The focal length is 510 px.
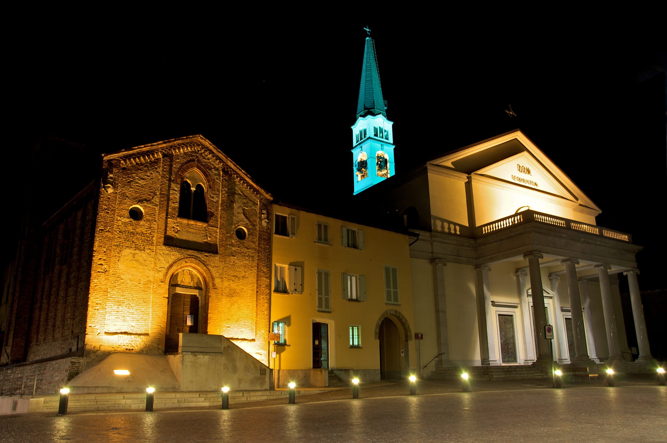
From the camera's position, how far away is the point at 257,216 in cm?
2278

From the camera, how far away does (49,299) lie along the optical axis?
873 inches

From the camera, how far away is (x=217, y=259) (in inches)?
824

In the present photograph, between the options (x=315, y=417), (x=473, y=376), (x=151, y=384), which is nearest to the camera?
(x=315, y=417)

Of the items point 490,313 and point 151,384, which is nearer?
point 151,384

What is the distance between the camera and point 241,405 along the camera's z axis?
619 inches

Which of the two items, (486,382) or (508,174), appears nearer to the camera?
(486,382)

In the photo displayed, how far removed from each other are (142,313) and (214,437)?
11259mm

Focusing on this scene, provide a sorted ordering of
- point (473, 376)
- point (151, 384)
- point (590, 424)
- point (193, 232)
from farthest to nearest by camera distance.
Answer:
1. point (473, 376)
2. point (193, 232)
3. point (151, 384)
4. point (590, 424)

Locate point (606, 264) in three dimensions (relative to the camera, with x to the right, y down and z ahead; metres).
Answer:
(16.26, 2.53, 30.61)

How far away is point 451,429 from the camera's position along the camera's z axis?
8883mm

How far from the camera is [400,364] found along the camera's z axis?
2678 cm

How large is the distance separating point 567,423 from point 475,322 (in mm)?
21004

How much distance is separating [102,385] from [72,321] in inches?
161

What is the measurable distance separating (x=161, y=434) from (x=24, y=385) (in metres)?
14.0

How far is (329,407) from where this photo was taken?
1358cm

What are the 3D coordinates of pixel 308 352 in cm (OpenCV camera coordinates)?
(-109, 571, 2233)

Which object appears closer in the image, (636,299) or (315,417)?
(315,417)

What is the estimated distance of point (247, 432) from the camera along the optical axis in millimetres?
8938

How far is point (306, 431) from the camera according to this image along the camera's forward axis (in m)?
8.93

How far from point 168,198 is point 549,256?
2061cm

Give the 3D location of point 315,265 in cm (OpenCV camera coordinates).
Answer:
(-85, 205, 2375)

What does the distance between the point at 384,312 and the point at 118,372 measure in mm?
13435
